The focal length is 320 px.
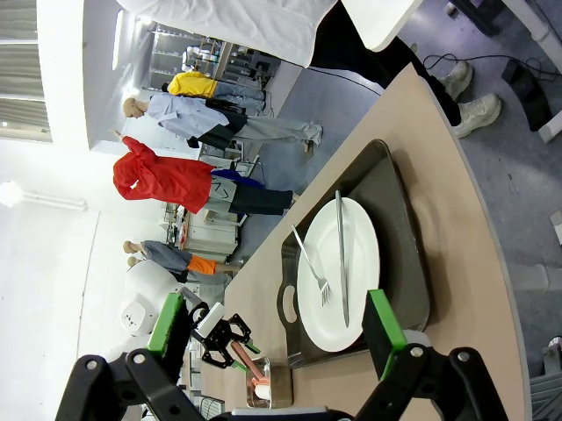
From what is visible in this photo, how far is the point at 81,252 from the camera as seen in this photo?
481.8cm

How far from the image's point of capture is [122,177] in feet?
8.317

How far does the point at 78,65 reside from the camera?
290.0 centimetres

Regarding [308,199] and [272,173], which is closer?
[308,199]

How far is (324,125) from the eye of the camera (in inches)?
95.18

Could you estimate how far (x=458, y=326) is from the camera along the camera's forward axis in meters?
0.302

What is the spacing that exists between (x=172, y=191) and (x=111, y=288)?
3610 mm

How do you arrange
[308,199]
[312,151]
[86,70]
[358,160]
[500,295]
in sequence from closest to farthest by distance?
1. [500,295]
2. [358,160]
3. [308,199]
4. [312,151]
5. [86,70]

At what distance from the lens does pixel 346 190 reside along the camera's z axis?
1.799 ft

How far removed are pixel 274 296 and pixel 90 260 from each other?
5258 mm

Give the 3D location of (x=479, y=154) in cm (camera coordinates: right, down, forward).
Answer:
(84.7, -27.0, 117.1)

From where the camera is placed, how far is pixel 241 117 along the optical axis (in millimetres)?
2227

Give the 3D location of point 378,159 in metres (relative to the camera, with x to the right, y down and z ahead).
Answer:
(0.153, -0.092, 0.481)

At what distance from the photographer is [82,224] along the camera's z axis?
16.334 ft

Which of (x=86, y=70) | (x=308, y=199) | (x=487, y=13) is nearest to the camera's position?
(x=308, y=199)

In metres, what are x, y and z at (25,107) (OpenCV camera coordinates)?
(-3.952, -1.702, 3.560)

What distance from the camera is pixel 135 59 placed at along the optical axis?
4816mm

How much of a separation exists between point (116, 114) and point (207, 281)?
337.1 cm

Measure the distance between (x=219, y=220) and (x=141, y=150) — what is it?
178.9 cm

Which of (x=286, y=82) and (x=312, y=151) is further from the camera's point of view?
(x=286, y=82)

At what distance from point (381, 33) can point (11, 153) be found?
590.5cm

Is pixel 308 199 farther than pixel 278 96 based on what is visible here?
No

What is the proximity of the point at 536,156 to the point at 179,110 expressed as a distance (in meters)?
2.376
